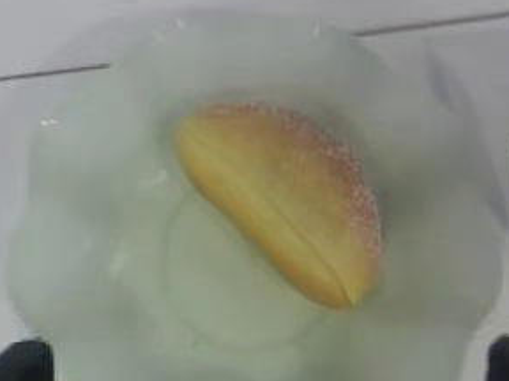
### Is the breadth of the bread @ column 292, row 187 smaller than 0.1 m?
yep

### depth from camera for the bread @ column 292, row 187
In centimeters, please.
39 cm

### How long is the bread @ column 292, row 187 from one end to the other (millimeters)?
111 mm

